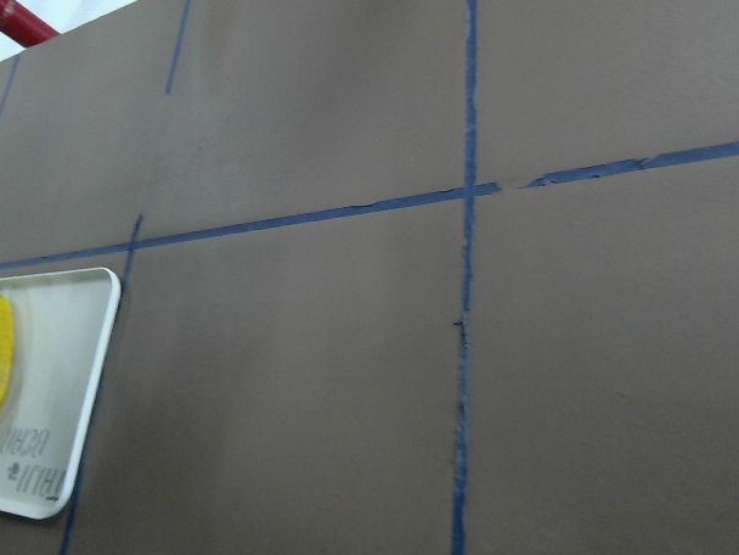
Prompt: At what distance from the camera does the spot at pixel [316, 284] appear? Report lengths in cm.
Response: ~50.8 cm.

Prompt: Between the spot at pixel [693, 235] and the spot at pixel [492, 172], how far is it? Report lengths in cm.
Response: ~15.5 cm.

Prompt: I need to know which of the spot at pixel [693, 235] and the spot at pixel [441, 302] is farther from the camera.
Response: The spot at pixel [441, 302].

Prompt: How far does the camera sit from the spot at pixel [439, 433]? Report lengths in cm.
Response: ~41.2 cm.

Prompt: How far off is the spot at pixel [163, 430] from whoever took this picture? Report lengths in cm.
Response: ~53.9 cm.

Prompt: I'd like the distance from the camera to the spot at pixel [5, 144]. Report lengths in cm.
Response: ~87.4 cm.

